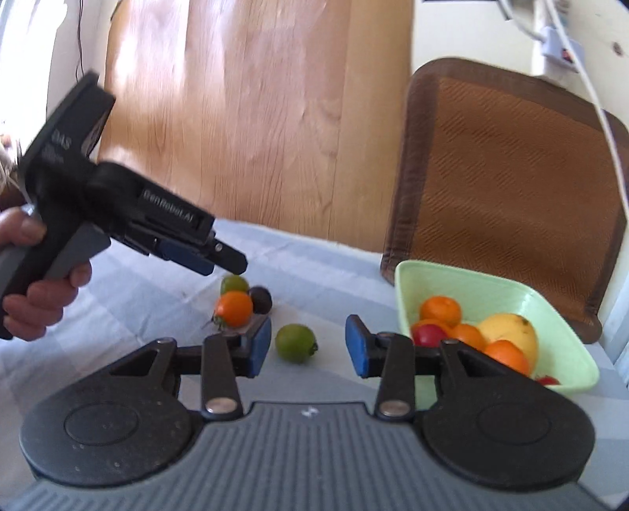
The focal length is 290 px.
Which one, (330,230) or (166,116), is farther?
(166,116)

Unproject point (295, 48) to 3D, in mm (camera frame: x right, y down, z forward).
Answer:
(-18, -315, 375)

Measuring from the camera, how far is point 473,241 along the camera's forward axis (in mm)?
358

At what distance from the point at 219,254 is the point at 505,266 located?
372 mm

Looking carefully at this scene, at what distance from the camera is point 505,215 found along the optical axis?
1.068ft

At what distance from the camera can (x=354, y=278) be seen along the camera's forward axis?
0.36 meters

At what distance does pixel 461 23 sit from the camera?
0.27 meters

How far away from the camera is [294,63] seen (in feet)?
1.26

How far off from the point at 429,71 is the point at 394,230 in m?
0.23

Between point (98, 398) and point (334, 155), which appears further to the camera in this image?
point (334, 155)

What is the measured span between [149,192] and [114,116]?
0.68 metres

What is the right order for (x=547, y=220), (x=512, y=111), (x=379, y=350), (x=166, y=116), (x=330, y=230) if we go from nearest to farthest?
(x=379, y=350), (x=512, y=111), (x=547, y=220), (x=330, y=230), (x=166, y=116)

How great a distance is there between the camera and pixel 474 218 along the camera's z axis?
346 millimetres

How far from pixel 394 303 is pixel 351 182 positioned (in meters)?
0.19

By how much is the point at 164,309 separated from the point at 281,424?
0.764 ft

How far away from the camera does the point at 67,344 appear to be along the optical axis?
17.4 centimetres

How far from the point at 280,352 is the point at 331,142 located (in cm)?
31.6

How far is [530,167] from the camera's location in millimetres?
289

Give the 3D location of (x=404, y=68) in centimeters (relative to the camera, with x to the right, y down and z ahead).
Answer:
(13.3, -25.0, 32.8)

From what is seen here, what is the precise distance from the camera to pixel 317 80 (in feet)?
1.25

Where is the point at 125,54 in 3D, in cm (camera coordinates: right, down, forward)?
(-45.5, -49.6, 50.4)

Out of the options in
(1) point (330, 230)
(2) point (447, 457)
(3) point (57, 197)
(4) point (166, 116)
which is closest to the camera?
(2) point (447, 457)

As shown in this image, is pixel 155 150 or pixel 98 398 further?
pixel 155 150
